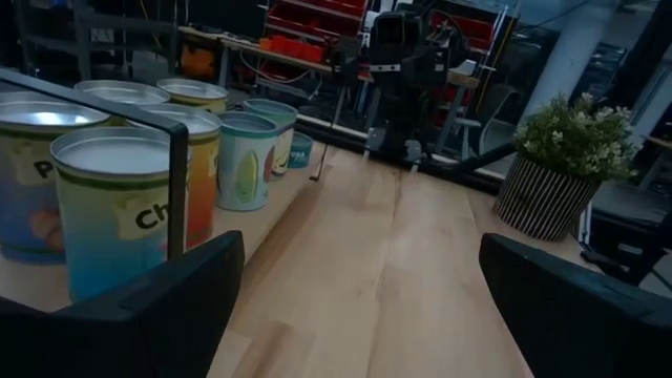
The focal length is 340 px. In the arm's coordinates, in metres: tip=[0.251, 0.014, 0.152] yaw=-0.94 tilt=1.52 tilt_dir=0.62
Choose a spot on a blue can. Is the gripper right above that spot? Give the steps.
Blue can: at (38, 119)
Spot straight below the gripper: below the picture
Offset right in the picture: about -0.183 m
Offset up in the picture: about 0.099 m
Picture right, in the arm's axes = (cos(yaw), sin(yaw)) = (cos(-0.94), sin(-0.94)) = (0.590, -0.808)
Picture up, in the arm's axes = (-sin(yaw), cos(yaw)) = (0.808, 0.590)
Move = offset right * picture right + offset up * picture up = -0.183 * (0.590, -0.808) + 0.099 * (0.808, 0.590) = (-0.028, 0.206) m
New position = tip + move = (0.251, 0.014) + (-0.028, 0.206) = (0.223, 0.220) m
Distance to move = sqrt((-0.028)^2 + 0.206^2) = 0.208 m
Lined up (within 0.02 m)? 0.208 >= 0.02, so no
